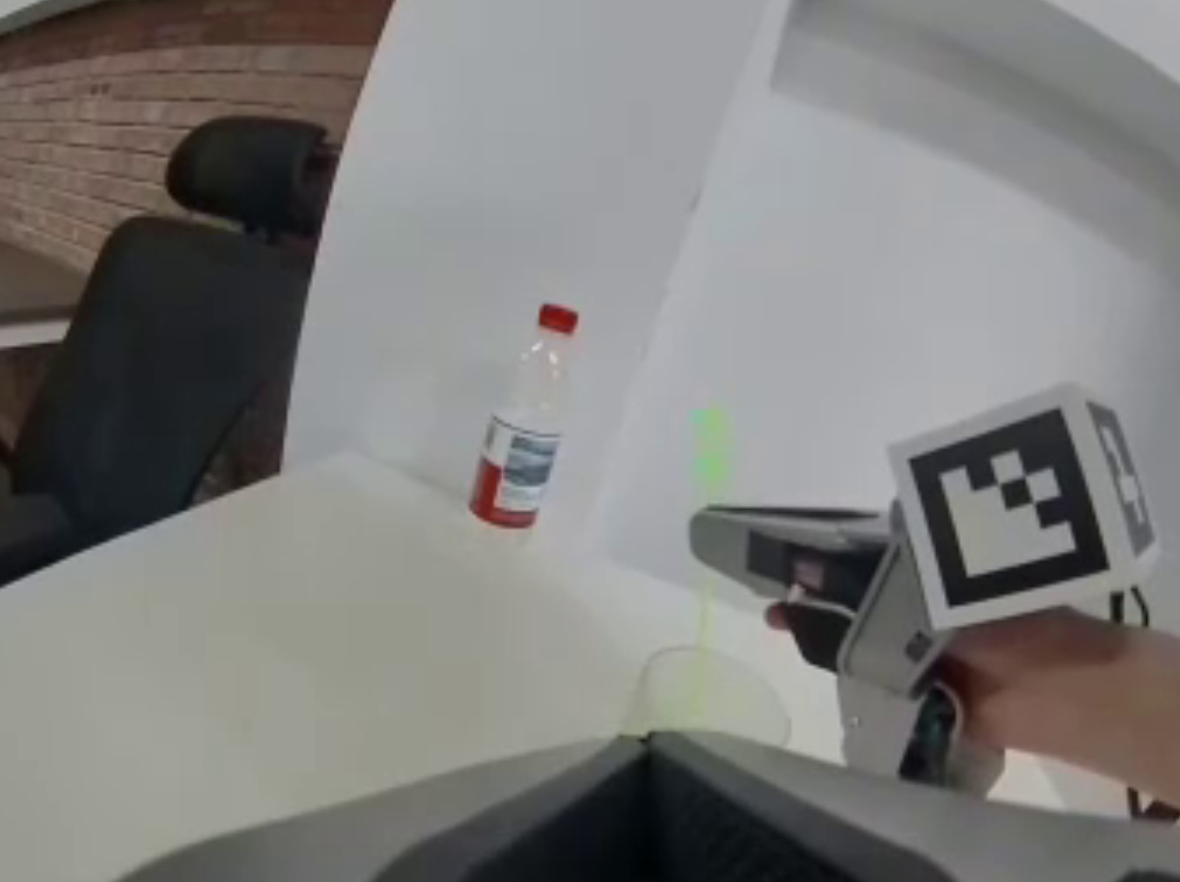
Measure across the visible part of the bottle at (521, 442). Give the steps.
True size ≈ 20.3 cm
Endpoints: (500, 526), (556, 305)
Apparent size = sqrt((556 - 500)^2 + (526 - 305)^2) = 228 px
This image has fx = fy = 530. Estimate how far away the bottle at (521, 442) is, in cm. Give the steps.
Depth = focal length * true size / apparent size = 530 * 20.3 / 228 = 47.2 cm
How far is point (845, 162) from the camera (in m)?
0.475
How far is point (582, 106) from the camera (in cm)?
40.1
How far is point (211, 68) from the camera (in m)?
0.700
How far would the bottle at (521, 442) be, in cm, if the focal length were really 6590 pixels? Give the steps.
Depth = focal length * true size / apparent size = 6590 * 20.3 / 228 = 586.7 cm
